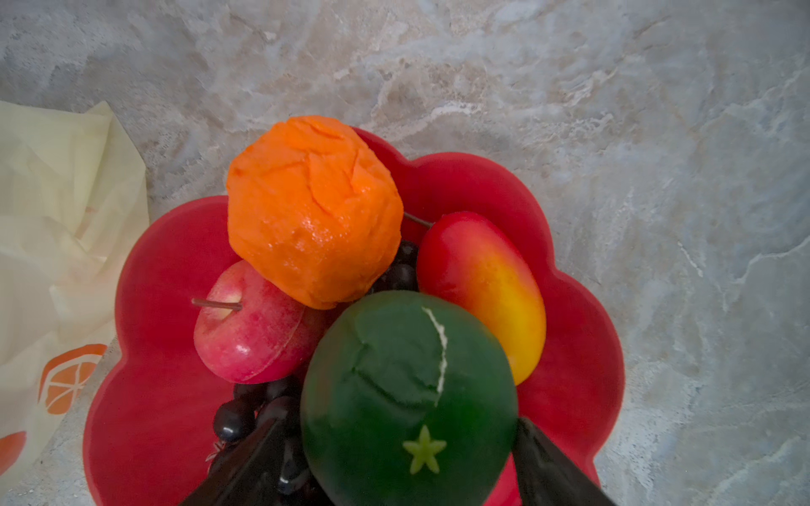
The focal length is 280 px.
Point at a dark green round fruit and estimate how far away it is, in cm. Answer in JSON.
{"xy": [400, 375], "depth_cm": 8.0}
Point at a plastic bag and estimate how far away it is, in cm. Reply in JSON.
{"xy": [74, 216], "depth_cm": 18.7}
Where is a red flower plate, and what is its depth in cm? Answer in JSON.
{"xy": [158, 399], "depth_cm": 14.9}
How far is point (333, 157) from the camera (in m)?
0.100
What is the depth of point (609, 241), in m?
0.192
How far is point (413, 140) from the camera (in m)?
0.194
